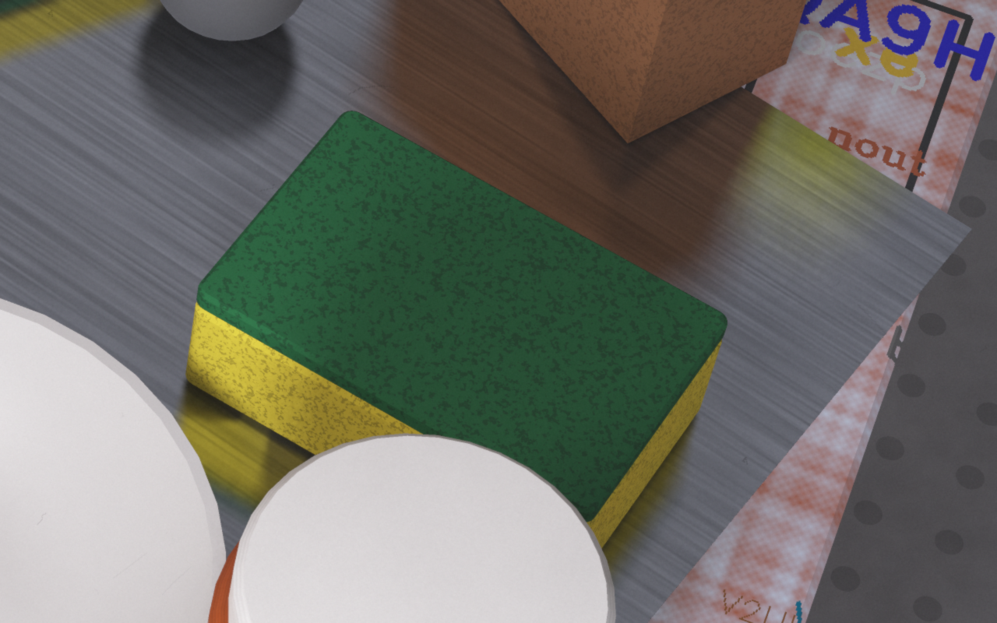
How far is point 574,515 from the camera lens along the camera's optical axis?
814 mm

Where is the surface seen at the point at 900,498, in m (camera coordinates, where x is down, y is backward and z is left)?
(0.093, -1.975, -0.201)

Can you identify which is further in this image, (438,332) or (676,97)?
(676,97)

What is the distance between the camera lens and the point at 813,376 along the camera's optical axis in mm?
987

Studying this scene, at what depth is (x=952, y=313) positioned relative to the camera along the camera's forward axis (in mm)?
2051

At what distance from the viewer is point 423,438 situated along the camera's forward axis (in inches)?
32.28

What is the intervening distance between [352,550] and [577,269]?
0.17 meters

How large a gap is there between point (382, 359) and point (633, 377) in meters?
0.06

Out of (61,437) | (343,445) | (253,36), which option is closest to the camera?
(343,445)

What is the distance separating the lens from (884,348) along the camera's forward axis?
39.20 inches

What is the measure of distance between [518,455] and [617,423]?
2.6 cm

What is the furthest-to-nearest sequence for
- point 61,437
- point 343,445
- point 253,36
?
point 253,36 → point 61,437 → point 343,445

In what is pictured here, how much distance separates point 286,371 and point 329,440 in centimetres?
2.2

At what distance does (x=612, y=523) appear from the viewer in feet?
3.08

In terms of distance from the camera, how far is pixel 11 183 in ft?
3.23

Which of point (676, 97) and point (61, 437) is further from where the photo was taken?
point (676, 97)

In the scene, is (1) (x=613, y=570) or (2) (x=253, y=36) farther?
(2) (x=253, y=36)

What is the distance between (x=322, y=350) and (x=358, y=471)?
0.11m

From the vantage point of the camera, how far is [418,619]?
79.3 centimetres

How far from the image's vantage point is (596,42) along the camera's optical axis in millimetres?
1014

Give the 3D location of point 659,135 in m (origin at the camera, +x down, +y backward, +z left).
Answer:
(-0.046, -1.026, -0.042)

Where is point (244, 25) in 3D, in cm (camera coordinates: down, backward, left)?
(-7.3, -100.2, 6.4)

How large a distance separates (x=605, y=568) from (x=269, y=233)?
0.17 meters
